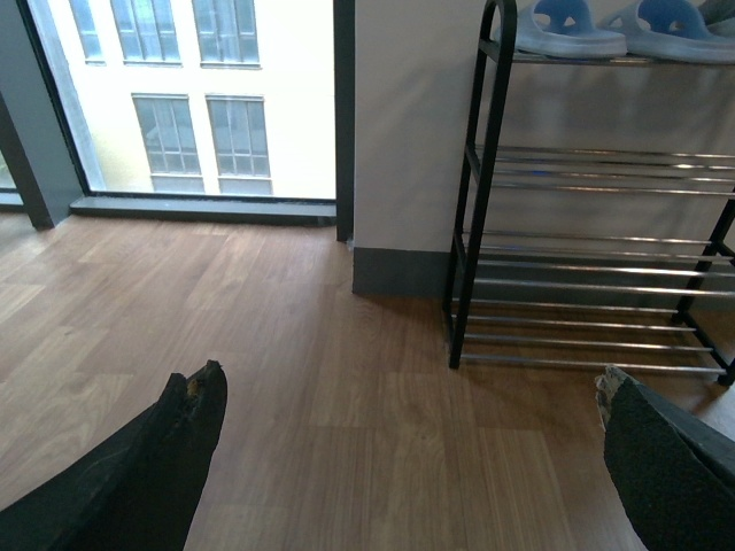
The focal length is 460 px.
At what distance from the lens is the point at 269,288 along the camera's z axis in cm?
105.0

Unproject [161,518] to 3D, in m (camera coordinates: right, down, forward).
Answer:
(-0.035, 0.040, 0.076)

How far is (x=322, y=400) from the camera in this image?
2.514 feet

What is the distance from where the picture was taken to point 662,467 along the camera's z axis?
0.079 m

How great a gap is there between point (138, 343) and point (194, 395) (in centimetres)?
88.9

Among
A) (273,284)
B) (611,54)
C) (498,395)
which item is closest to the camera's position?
(611,54)

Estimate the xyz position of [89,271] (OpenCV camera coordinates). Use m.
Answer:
(-0.665, -0.025, 1.087)

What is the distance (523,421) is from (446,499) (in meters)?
0.195

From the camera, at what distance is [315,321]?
94.8 cm

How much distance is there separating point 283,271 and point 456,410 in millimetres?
559

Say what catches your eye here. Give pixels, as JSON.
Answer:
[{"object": "rack", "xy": [586, 246]}]

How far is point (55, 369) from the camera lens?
814mm

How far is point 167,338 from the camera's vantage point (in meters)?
0.890

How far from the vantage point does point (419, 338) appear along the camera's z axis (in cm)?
91.2

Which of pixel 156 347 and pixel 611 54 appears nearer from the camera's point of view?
pixel 611 54

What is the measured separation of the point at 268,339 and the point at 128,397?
0.850 feet

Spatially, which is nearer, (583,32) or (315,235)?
(583,32)

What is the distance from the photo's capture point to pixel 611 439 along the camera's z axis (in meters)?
0.093
